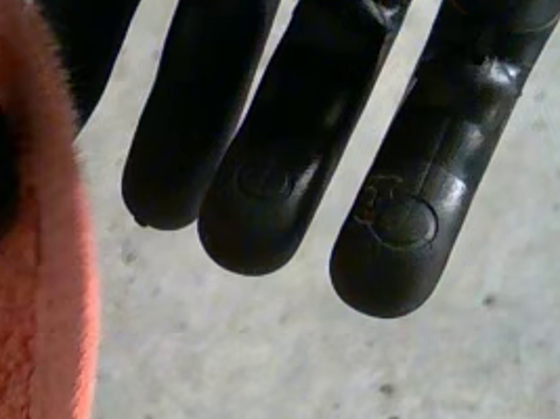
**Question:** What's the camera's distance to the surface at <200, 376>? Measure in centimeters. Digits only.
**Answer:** 57.1

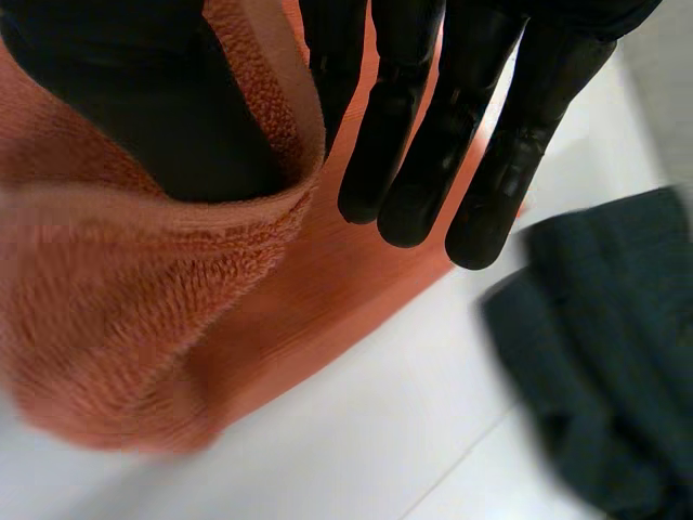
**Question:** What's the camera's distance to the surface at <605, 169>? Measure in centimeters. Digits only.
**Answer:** 45.8

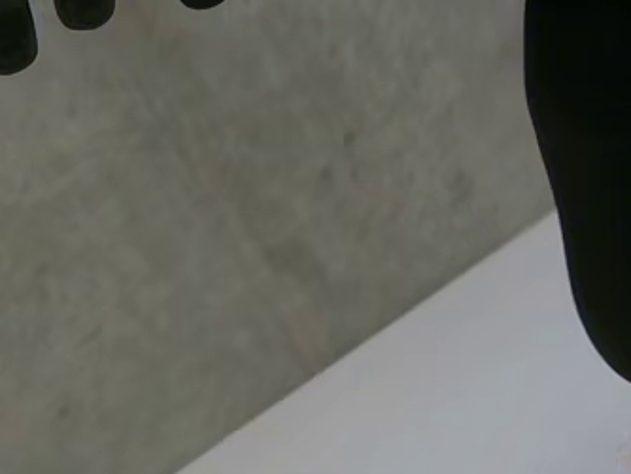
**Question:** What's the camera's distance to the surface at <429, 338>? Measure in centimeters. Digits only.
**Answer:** 61.9

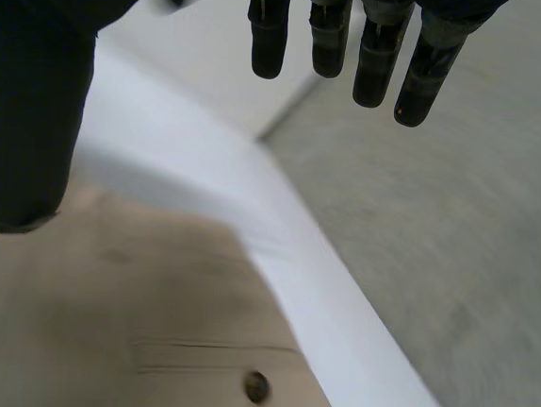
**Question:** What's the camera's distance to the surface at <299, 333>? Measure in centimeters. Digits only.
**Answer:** 40.5

